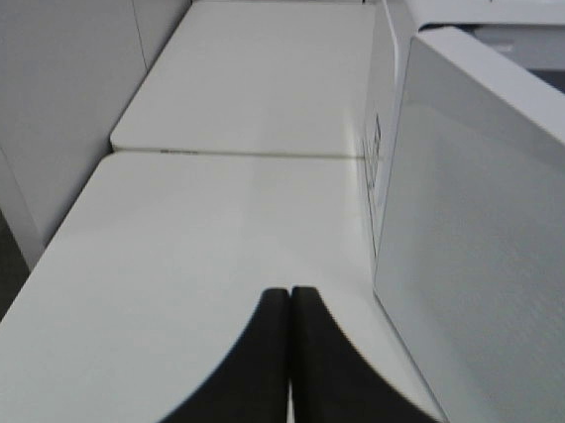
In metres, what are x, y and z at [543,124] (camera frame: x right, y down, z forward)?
(0.115, -0.039, 0.215)

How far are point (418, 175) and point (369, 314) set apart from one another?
0.161 metres

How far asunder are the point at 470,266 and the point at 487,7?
0.163m

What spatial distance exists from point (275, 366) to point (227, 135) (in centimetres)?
61.4

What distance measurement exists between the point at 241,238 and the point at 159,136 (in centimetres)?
24.3

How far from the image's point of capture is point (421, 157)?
12.78 inches

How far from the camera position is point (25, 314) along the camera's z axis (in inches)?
18.01

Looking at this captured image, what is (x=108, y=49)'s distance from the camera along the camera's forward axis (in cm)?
67.4

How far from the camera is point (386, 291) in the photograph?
1.406 feet

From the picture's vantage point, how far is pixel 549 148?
214 millimetres

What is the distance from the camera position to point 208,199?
57.4 cm

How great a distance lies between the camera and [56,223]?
55.8 centimetres

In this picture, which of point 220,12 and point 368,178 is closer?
point 368,178

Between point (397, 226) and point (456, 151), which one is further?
point (397, 226)

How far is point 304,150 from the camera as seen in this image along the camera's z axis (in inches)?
25.36

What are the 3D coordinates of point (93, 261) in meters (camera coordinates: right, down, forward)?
(-0.192, 0.050, 0.506)

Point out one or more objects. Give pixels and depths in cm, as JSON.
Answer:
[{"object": "microwave door", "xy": [502, 249], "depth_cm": 26.2}]

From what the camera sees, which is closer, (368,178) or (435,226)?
(435,226)
